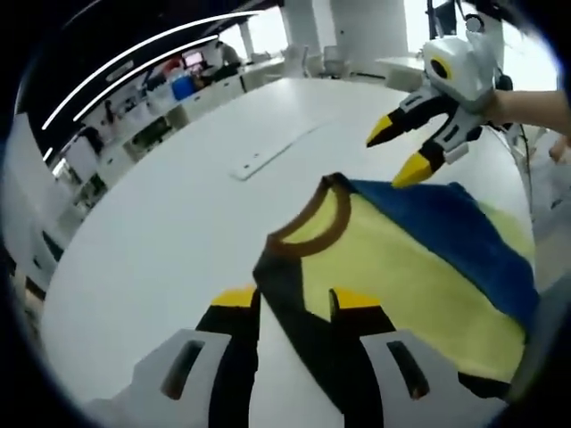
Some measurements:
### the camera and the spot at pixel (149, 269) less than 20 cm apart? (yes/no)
no

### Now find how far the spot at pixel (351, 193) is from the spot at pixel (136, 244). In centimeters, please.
41.2 cm

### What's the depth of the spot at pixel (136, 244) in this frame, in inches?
11.0 in

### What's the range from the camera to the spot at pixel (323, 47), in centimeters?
267.2 cm

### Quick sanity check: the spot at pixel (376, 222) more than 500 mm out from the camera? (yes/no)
no

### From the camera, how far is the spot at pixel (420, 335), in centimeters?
12.4 cm

